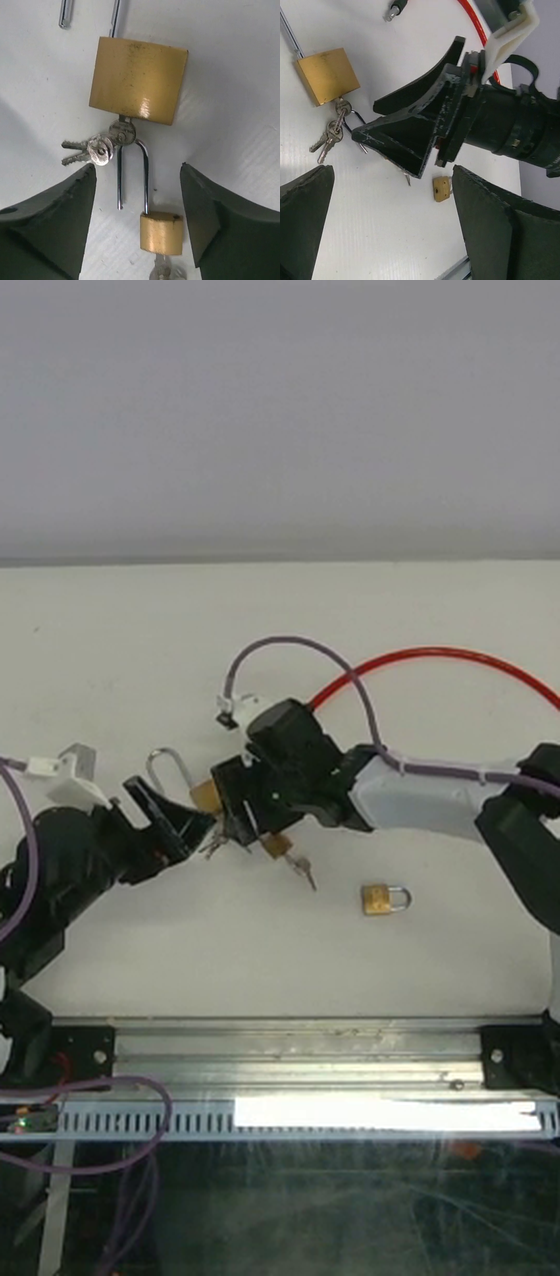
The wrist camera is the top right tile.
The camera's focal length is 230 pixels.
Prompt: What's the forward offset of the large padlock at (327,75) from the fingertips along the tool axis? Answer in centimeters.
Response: Around 10.8 cm.

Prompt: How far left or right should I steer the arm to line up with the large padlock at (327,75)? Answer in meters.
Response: Left 0.063 m.

